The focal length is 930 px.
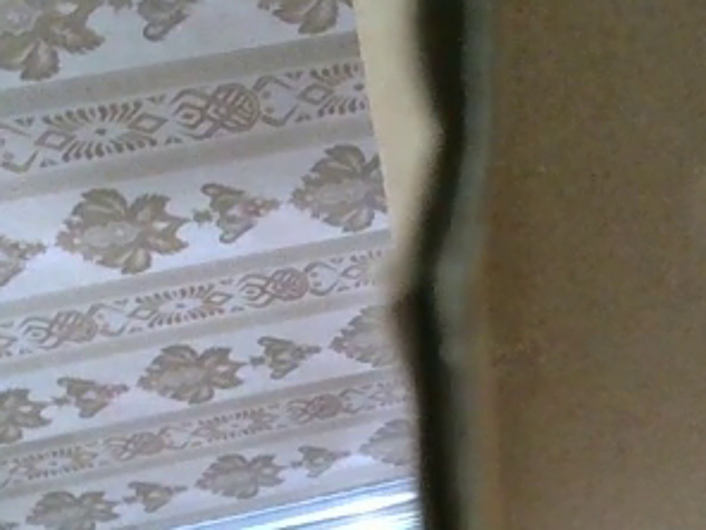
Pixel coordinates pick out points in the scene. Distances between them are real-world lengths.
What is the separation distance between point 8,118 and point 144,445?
0.302 m

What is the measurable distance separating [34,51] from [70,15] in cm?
2.6

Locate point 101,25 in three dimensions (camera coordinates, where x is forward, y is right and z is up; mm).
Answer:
(461, -115, 110)

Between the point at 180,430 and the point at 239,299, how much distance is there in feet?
0.489

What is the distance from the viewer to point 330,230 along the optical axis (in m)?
0.578

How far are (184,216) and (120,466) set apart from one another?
0.265m

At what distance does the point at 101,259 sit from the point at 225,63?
15.4cm

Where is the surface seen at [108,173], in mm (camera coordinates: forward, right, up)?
(525, -129, 48)

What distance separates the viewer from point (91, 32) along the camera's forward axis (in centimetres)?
46.4

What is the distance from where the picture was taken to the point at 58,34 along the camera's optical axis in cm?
46.2

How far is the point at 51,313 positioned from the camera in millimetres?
598

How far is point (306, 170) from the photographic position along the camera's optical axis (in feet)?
1.772

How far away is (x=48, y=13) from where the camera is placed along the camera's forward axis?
45.5cm

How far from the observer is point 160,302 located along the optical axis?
0.603 m

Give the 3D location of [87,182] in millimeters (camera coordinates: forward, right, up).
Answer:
(528, -141, 43)

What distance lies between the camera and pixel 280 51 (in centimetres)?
48.2

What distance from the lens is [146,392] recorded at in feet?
2.188
